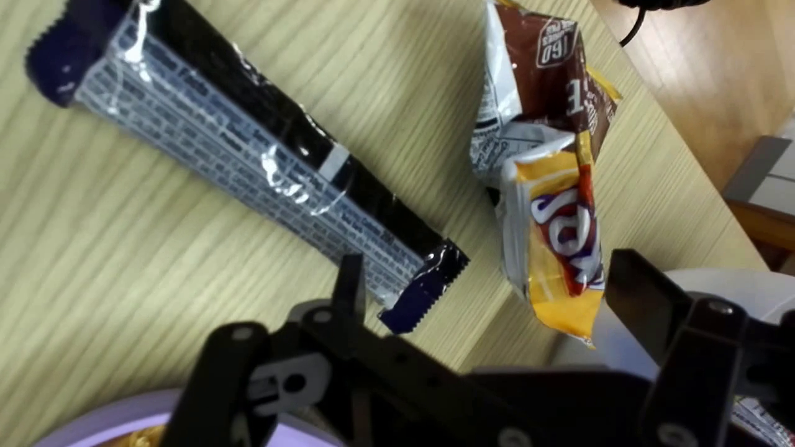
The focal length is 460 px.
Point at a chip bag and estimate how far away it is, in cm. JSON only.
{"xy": [548, 103], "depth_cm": 15.9}
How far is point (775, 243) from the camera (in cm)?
133.4
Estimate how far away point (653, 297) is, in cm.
13.3
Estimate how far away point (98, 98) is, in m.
0.123
